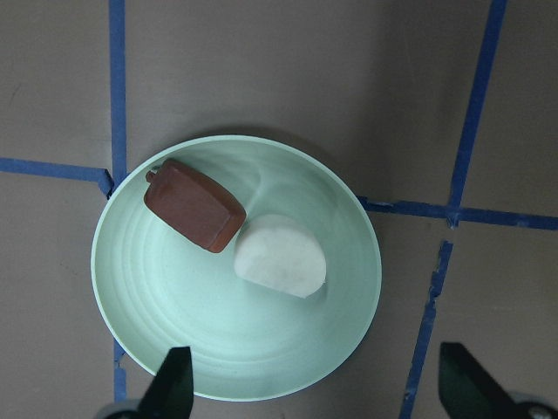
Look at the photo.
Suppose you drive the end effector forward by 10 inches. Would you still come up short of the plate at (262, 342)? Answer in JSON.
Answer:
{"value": false}
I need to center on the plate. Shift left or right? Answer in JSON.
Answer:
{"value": "left"}
